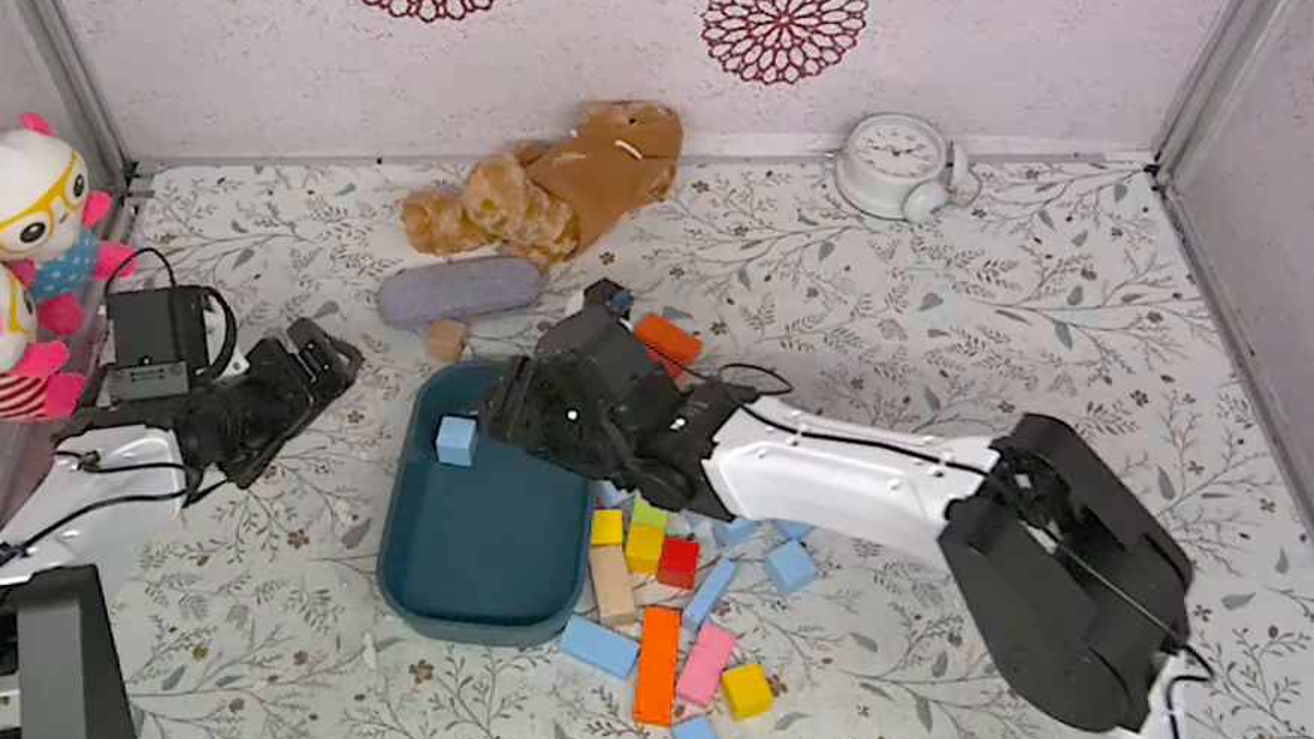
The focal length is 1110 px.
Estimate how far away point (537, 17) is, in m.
1.147
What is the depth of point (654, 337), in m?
1.100
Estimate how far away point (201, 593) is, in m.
0.928
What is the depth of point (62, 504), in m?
0.554
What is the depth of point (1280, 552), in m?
0.949
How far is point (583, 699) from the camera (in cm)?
87.0
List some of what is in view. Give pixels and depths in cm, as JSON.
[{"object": "pink block", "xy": [715, 648], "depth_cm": 88.8}, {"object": "brown teddy bear plush", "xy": [550, 198], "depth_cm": 107.8}, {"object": "yellow cube", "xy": [749, 694], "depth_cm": 85.6}]
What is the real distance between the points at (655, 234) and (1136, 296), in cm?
49.1
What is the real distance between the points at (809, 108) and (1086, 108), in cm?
30.8
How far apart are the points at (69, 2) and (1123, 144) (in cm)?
114.2
